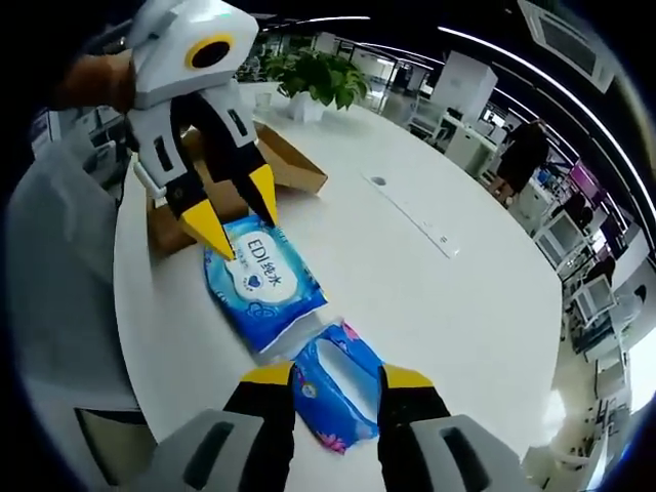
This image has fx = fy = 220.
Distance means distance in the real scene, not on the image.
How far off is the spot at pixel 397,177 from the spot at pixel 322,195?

251 mm.

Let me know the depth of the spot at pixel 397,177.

545 mm.

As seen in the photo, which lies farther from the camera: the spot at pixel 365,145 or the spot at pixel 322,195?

The spot at pixel 365,145.

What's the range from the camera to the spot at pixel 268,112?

698 mm.

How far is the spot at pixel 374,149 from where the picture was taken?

639 mm.

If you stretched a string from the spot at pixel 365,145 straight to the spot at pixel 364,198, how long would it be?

325 mm.

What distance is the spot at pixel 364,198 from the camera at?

446 mm.

